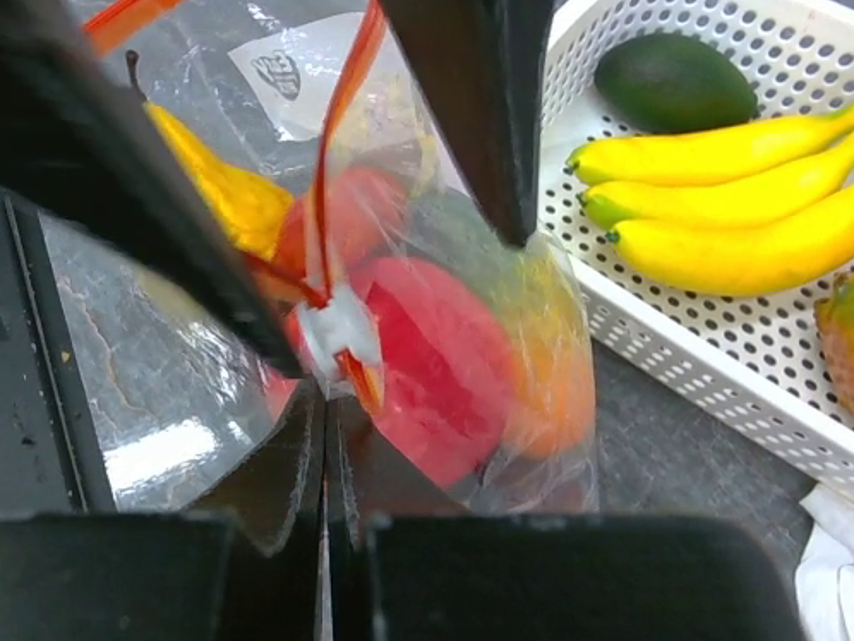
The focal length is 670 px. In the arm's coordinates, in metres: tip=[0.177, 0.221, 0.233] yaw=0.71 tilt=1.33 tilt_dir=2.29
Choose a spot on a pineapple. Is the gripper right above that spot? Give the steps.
Pineapple: at (851, 316)
Going straight down, the gripper lands at: (336, 530)
Offset right in the picture ≈ 0.251 m
Offset up in the picture ≈ 0.088 m
Picture right, in the arm's axes = (cos(yaw), sin(yaw)) = (cos(0.71), sin(0.71)) = (0.758, 0.652)
Picture up, in the arm's axes = (-sin(yaw), cos(yaw)) = (-0.652, 0.758)
Move = offset right × picture right + offset up × picture up = 0.251 × (0.758, 0.652) + 0.088 × (-0.652, 0.758) = (0.133, 0.230) m
Goal = tip + move = (0.177, 0.221) + (0.133, 0.230) = (0.310, 0.451) m
Length of the move = √(0.133² + 0.230²) = 0.266 m
Lined up (within 0.02 m)? 0.266 ≥ 0.02, so no
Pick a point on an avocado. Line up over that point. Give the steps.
Avocado: at (666, 83)
Going straight down, the gripper lands at: (336, 530)
Offset right in the picture ≈ 0.200 m
Offset up in the picture ≈ 0.246 m
Picture right, in the arm's axes = (cos(yaw), sin(yaw)) = (cos(0.71), sin(0.71)) = (0.758, 0.652)
Picture up, in the arm's axes = (-sin(yaw), cos(yaw)) = (-0.652, 0.758)
Move = offset right × picture right + offset up × picture up = 0.200 × (0.758, 0.652) + 0.246 × (-0.652, 0.758) = (-0.009, 0.317) m
Goal = tip + move = (0.177, 0.221) + (-0.009, 0.317) = (0.168, 0.538) m
Length of the move = √((-0.009)² + 0.317²) = 0.317 m
Lined up before the move (within 0.02 m)? 0.317 ≥ 0.02, so no
